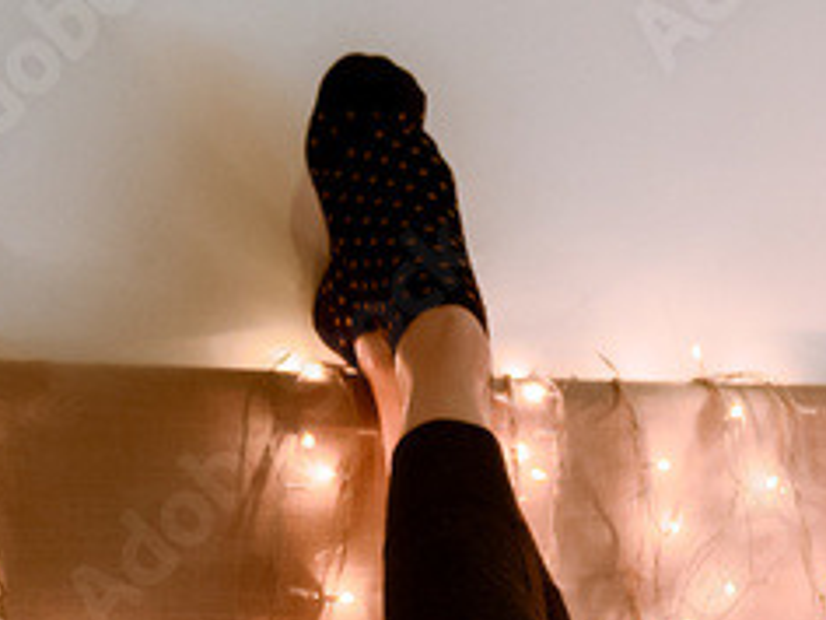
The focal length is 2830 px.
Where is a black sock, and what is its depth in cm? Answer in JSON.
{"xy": [383, 208], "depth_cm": 184.1}
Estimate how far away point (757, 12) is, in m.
2.064
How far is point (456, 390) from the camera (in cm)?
179.6
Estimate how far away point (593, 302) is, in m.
2.002
